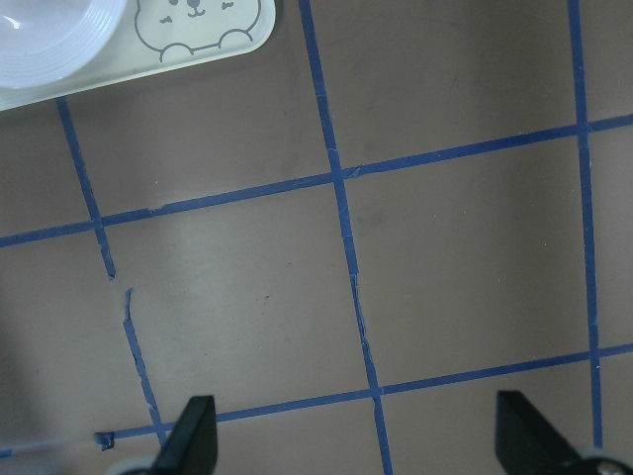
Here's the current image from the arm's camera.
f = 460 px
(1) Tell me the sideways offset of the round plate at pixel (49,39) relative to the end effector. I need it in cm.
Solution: Left by 25.8 centimeters.
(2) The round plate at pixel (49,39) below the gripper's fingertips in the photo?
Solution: No.
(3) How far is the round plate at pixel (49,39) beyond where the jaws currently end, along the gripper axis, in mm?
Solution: 282 millimeters.
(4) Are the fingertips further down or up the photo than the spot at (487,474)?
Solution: Up.
